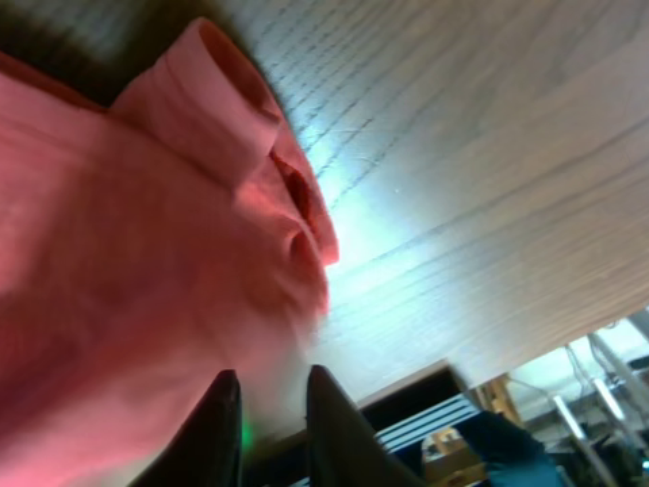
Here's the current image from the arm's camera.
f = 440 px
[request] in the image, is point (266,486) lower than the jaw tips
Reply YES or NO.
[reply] YES.
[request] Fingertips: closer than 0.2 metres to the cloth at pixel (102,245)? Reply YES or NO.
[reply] YES.
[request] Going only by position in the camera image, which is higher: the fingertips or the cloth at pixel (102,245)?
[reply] The cloth at pixel (102,245).
